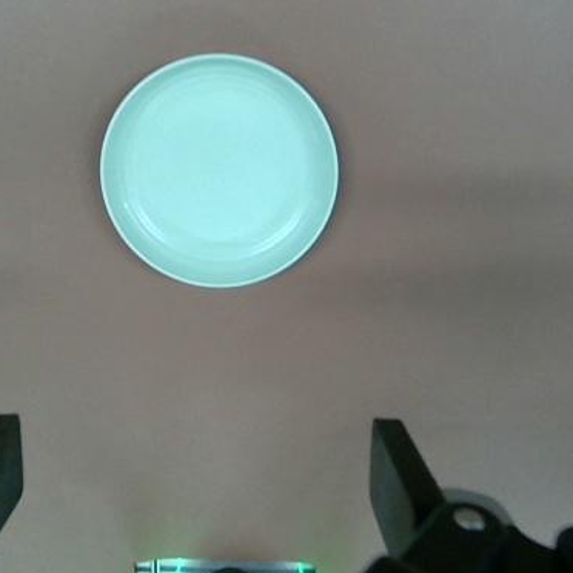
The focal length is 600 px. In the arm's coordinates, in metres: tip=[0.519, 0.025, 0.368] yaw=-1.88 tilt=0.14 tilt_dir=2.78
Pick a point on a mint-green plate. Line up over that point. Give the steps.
Mint-green plate: pixel (217, 157)
Spot straight below the gripper: (227, 176)
Offset right in the image ~ -0.007 m
Offset up in the image ~ 0.017 m
Image right, in the arm's axes = (cos(yaw), sin(yaw)) = (cos(-1.88), sin(-1.88)) = (-0.304, -0.953)
Image up, in the arm's axes = (-sin(yaw), cos(yaw)) = (0.953, -0.304)
Move = offset right * image right + offset up * image up = -0.007 * (-0.304, -0.953) + 0.017 * (0.953, -0.304) = (0.018, 0.002) m
Goal = tip + move = (0.519, 0.025) + (0.018, 0.002) = (0.537, 0.027) m
Length of the move = sqrt(0.018**2 + 0.002**2) = 0.018 m
Lined up before the move (within 0.02 m)? 0.018 < 0.02, so yes
